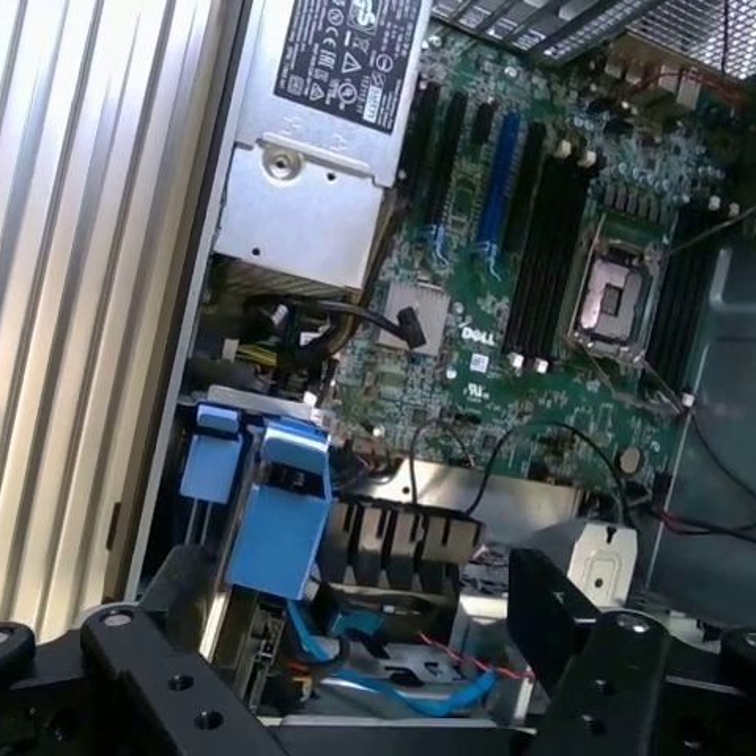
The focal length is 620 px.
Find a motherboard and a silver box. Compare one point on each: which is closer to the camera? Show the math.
Motherboard: pixel (533, 260), depth ≈ 44.1 cm
Silver box: pixel (312, 172), depth ≈ 24.8 cm
Depths: 24.8 < 44.1
Closer: silver box
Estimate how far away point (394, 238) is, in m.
0.414
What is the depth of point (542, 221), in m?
0.440
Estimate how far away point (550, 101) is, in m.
0.436
